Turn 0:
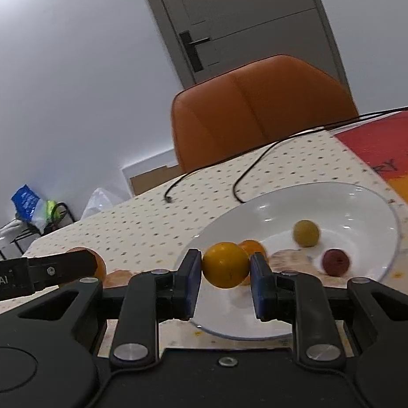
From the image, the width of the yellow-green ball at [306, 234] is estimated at 2.8 cm.
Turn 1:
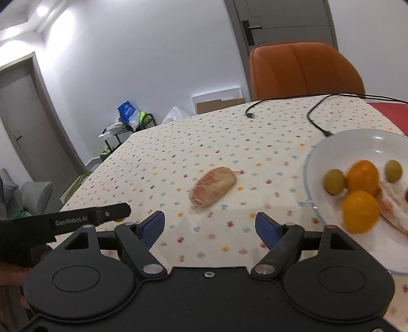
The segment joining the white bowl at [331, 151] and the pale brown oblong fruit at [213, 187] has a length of 15.6 cm.
